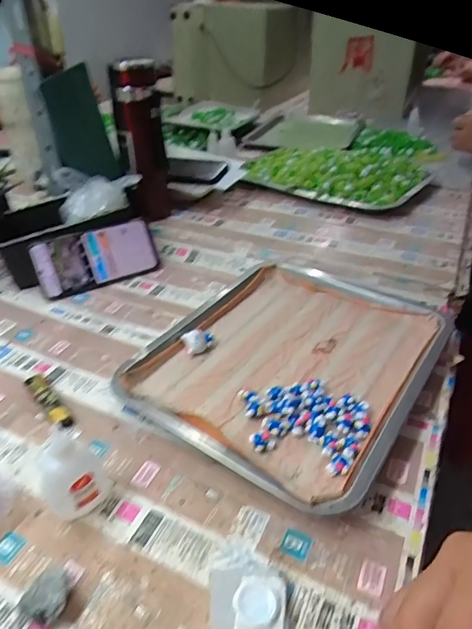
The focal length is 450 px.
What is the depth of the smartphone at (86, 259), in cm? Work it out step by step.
Edge pixels: (35, 274), (153, 238)
True span across the line of sight ≈ 17.0 cm
Span in the image = √((153 - 35)² + (274 - 238)²) = 123 px
Distance from the camera = focal length × true span / span in the image = 450 × 17.0 / 123 = 62.2 cm
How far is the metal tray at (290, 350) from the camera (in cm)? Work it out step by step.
Edge pixels: (119, 367), (366, 496)
True span across the line of sight ≈ 30.4 cm
Span in the image = √((366 - 119)² + (496 - 367)²) = 279 px
Distance from the camera = focal length × true span / span in the image = 450 × 30.4 / 279 = 49.0 cm
